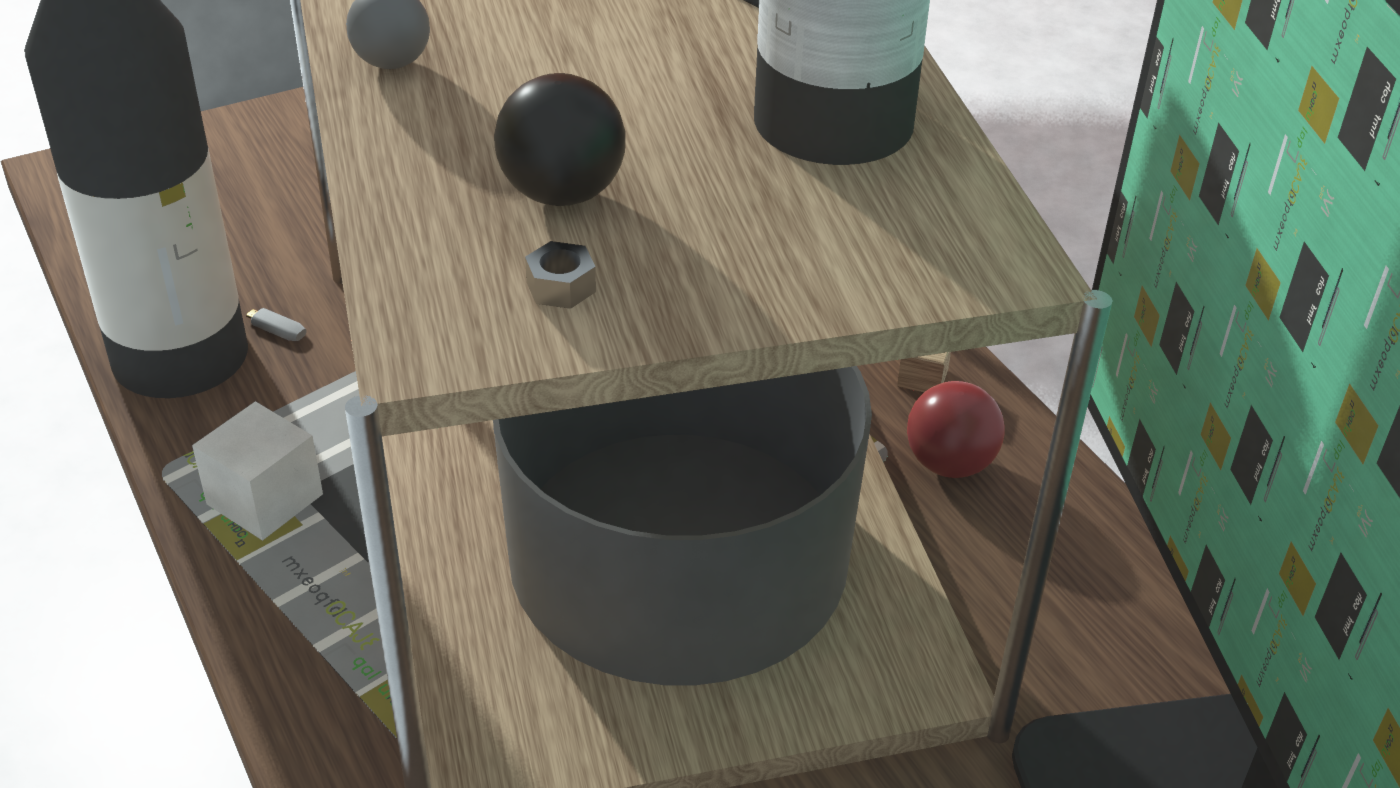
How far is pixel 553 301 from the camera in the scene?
0.685m

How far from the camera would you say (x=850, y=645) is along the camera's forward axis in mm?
916

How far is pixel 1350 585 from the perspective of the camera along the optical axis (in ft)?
2.222

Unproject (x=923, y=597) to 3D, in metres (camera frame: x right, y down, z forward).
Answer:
(0.125, 0.114, 0.943)

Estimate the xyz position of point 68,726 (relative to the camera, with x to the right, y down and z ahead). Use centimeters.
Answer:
(-62.7, 33.0, 167.2)

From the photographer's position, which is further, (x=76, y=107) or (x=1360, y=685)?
(x=76, y=107)

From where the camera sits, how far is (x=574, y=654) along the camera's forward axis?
2.959ft

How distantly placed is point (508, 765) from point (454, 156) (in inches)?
12.15

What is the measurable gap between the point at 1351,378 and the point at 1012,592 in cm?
34.0

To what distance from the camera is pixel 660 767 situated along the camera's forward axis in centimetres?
85.3

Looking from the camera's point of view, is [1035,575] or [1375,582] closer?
[1375,582]

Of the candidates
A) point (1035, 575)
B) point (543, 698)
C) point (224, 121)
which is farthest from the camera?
point (224, 121)

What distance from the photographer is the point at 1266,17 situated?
0.703 metres

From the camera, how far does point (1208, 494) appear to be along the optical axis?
0.801 m

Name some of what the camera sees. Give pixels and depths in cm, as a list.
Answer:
- cube [258,470]: 96.0 cm
- plug [277,324]: 112.2 cm

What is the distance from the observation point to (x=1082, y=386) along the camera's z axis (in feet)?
2.372

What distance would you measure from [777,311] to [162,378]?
531mm

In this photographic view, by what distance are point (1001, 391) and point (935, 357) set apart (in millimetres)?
54
